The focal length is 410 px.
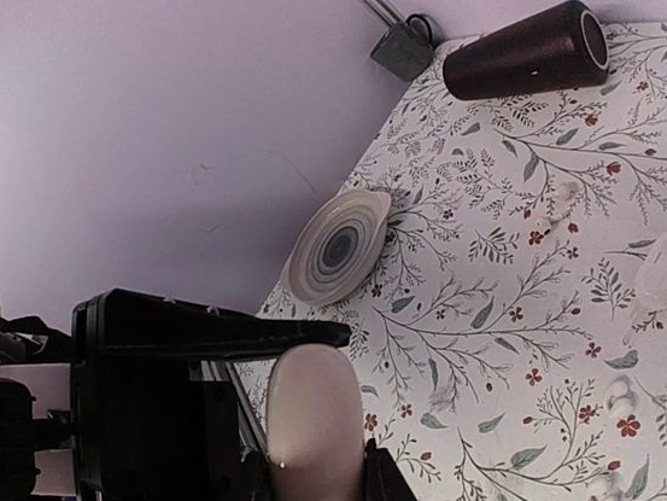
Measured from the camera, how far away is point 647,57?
0.335m

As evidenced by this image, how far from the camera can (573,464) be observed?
0.238 metres

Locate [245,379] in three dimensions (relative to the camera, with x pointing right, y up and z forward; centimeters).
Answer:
(-13.9, -20.5, 62.4)

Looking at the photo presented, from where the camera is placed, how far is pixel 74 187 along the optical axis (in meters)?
0.571

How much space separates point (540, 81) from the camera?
395 mm

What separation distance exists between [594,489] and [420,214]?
372mm

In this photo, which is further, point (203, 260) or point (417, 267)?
point (203, 260)

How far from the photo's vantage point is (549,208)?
0.368 m

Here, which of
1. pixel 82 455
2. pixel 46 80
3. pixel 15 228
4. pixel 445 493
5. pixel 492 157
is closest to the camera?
pixel 82 455

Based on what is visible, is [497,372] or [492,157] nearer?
[497,372]

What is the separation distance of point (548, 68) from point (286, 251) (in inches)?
21.71

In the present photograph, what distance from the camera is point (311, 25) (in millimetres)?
663

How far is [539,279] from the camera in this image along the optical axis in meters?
0.342

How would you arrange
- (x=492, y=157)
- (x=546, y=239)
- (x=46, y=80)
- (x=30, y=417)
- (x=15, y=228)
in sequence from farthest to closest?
(x=15, y=228) → (x=46, y=80) → (x=492, y=157) → (x=546, y=239) → (x=30, y=417)

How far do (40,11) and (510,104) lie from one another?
2.332 ft

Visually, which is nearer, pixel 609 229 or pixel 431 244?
pixel 609 229

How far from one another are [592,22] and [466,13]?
28.7 centimetres

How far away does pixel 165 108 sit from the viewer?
603mm

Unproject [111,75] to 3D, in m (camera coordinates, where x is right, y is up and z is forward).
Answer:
(-0.347, 0.279, 0.546)

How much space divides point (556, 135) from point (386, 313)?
28.1 cm

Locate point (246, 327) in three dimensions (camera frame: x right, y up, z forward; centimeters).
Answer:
(-2.5, -2.2, 11.5)

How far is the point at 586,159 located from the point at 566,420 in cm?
24.9

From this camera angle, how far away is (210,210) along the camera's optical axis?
68.9 centimetres
